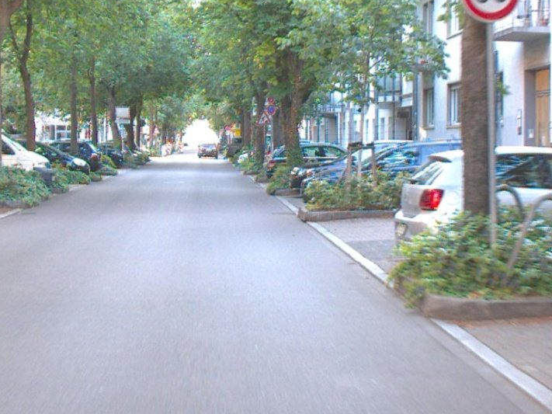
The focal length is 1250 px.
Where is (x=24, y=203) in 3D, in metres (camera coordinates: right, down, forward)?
(-6.26, -0.09, 30.99)

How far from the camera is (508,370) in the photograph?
885cm

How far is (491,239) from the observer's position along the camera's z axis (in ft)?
40.9

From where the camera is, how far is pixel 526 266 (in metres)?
12.4

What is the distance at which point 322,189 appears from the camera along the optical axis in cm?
2605

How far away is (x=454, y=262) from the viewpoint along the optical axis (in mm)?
12474

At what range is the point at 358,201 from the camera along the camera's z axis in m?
25.5

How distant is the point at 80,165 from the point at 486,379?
41789mm

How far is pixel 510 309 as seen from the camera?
1131 cm

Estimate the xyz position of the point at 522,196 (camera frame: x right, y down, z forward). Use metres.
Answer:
(2.79, -0.12, 14.35)

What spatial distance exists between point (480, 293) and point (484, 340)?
4.56 ft

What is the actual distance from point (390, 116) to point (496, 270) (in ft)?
160

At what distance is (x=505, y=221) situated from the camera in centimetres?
1290

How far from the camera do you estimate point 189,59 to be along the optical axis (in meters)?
78.7

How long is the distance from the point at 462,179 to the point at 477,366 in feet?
19.5

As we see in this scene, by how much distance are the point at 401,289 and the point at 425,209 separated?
1581 mm

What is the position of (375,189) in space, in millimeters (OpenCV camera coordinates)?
(2021, -355, 25618)
